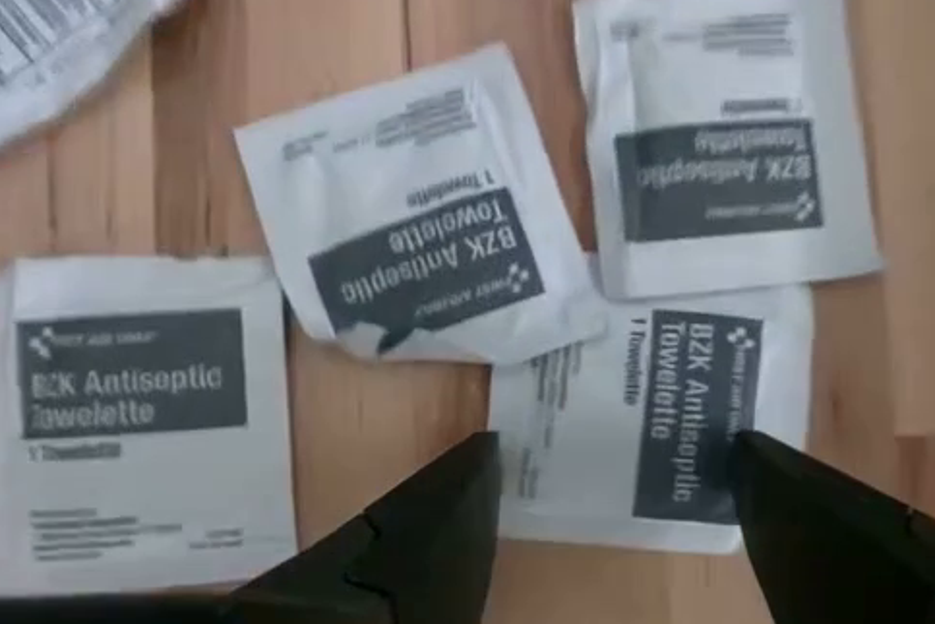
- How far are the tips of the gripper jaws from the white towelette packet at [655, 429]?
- Estimated at 0.3in.
